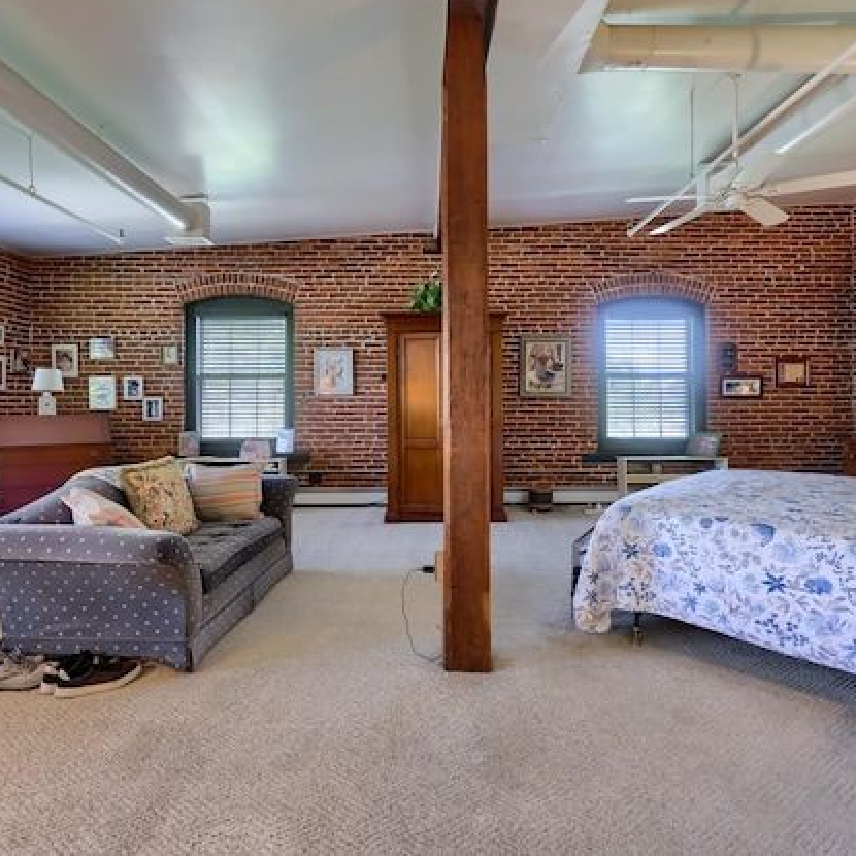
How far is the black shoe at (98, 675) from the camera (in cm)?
242.0
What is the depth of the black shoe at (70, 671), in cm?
242.8
